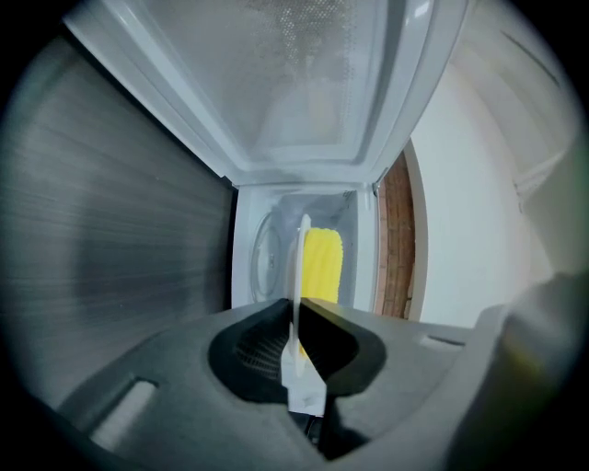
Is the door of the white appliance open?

Yes, the door of the white appliance is open.

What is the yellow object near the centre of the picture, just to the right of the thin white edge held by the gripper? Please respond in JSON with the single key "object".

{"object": "corn"}

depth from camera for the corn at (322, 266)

13.7 cm.

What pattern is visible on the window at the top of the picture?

The window bears a fine mesh pattern of small dots.

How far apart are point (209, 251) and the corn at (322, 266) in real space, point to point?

16.9 cm.

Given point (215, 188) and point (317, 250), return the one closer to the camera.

Point (317, 250).

